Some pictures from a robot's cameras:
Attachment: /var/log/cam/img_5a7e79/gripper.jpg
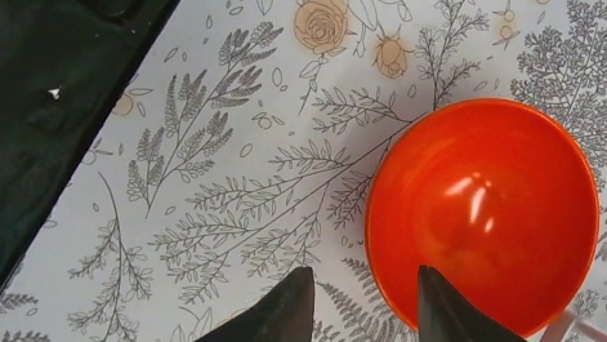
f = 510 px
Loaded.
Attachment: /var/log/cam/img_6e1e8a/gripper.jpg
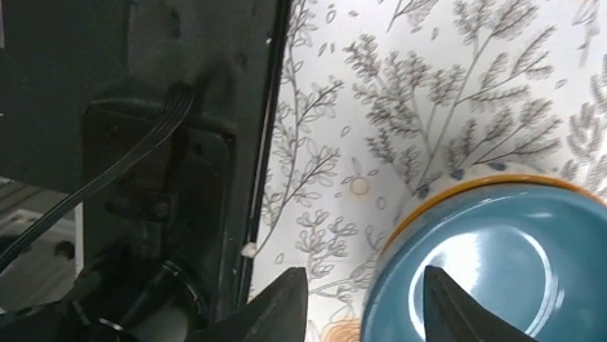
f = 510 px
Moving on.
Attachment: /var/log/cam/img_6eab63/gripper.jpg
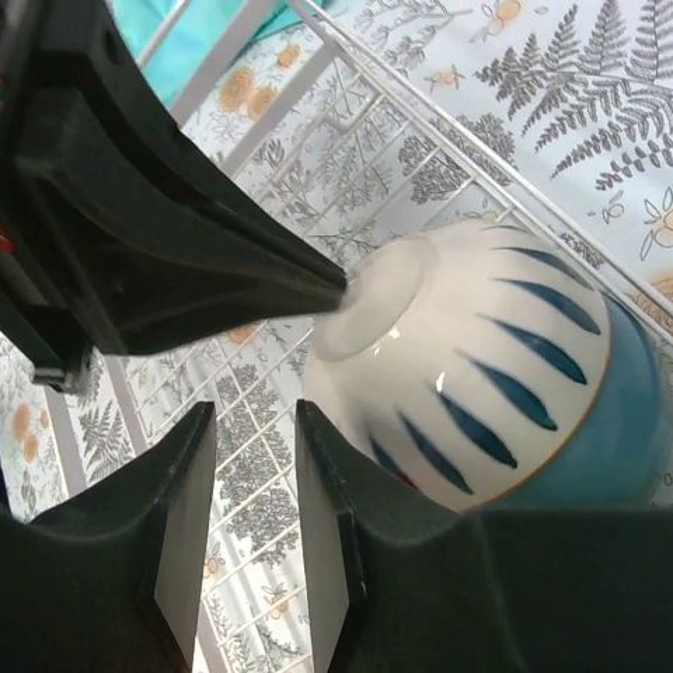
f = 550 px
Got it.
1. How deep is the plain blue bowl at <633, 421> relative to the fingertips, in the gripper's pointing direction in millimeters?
Approx. 6 mm.
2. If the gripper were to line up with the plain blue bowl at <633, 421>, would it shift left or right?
The answer is right.
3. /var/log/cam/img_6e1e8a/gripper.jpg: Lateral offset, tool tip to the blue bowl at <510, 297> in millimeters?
Estimate: 66 mm right.
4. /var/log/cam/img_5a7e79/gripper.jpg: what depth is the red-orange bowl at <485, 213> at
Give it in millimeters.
Approximately 257 mm.
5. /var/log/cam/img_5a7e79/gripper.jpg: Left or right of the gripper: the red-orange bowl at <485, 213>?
Right.
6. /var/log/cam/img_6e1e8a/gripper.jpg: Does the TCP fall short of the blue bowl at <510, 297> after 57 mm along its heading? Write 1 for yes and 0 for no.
0
